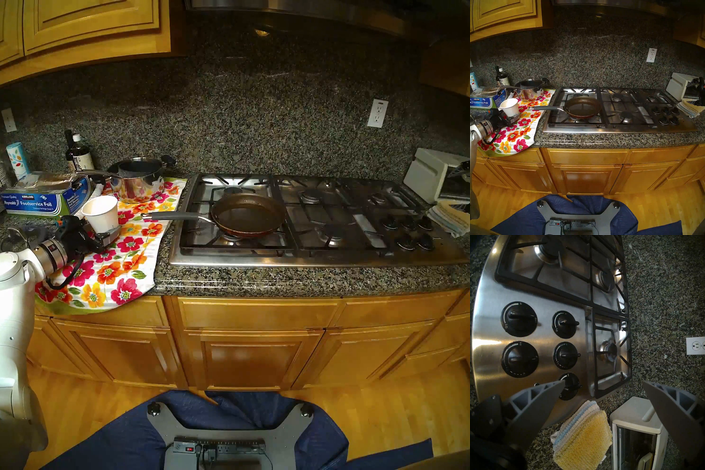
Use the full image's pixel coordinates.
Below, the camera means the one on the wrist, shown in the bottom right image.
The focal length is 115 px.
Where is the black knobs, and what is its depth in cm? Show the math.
Location: (519, 318)
Opposite edges: (501, 314), (537, 324)
Size in pixels = sqrt((537 - 501)^2 + (324 - 314)^2) = 37 px
Real size: about 6.8 cm
Distance = focal length * real size / size in pixels = 115 * 6.8 / 37 = 21.1 cm
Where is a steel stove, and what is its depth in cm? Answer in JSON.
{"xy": [490, 333], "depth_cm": 16.2}
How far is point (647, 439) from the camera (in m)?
0.331
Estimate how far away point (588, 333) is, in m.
0.337
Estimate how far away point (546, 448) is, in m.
0.233
